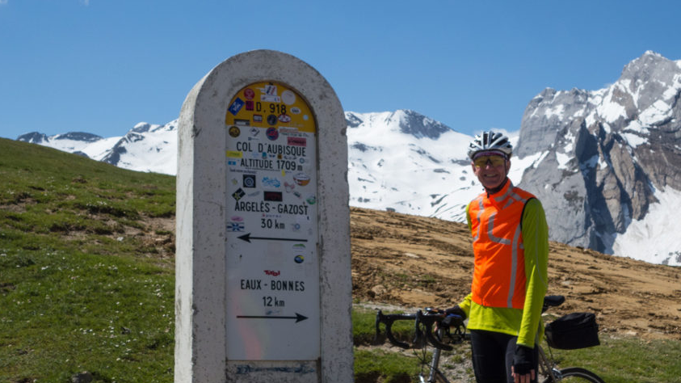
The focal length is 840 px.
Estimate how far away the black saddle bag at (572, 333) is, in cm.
593.8
